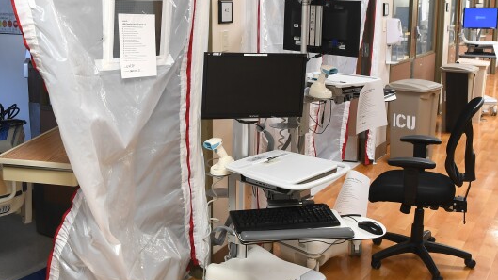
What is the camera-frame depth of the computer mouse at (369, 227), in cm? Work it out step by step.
Edges: (357, 223), (383, 231)
Actual span across the view ≈ 13.8 cm
Span in pixels = sqrt((383 - 357)^2 + (231 - 223)^2) = 27 px
Focal length ≈ 550 px
Distance from the camera = focal length * actual span / span in pixels = 550 * 13.8 / 27 = 281.1 cm
